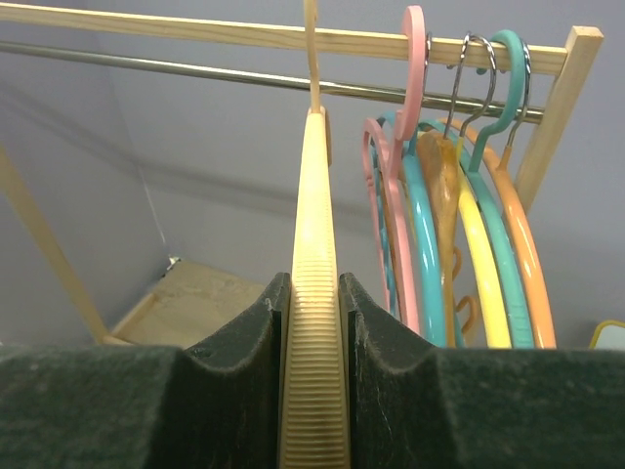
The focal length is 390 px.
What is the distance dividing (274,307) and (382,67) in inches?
19.27

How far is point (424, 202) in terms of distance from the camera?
9.19 inches

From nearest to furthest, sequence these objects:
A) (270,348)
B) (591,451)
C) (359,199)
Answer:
1. (591,451)
2. (270,348)
3. (359,199)

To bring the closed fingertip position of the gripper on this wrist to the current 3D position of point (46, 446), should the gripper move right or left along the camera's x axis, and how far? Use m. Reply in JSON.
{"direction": "left", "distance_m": 0.020}

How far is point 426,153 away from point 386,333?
19.8 centimetres

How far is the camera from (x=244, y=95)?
61.6 cm

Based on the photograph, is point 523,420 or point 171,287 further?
point 171,287

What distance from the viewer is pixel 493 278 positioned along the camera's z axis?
19.1 centimetres

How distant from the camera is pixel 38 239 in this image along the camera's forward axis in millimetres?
558

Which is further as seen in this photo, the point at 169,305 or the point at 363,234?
the point at 169,305

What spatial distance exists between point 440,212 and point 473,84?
33.1 centimetres

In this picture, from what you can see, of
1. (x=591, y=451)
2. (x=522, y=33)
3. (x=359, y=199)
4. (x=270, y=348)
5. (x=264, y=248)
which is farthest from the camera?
(x=264, y=248)

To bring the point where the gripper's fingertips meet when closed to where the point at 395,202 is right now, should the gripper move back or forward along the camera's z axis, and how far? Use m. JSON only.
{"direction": "forward", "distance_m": 0.096}

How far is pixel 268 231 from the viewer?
77.9 cm

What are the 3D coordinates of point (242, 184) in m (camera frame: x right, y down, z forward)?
(-0.145, -0.105, 0.729)

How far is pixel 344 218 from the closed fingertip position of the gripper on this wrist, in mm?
548

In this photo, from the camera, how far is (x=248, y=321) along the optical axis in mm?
90

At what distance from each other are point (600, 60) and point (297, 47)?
375mm

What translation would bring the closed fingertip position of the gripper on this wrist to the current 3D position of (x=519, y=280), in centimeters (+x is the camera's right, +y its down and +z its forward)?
(10.2, 0.5, 4.2)

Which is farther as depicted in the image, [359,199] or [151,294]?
[151,294]

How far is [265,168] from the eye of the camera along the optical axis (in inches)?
27.06

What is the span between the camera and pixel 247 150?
68.0cm

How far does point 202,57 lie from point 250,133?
0.137 m

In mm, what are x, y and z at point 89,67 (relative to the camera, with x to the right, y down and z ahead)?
(-395, -295, 651)

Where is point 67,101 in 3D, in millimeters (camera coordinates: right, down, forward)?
(-418, -231, 630)

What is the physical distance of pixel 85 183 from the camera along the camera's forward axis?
69.8 cm
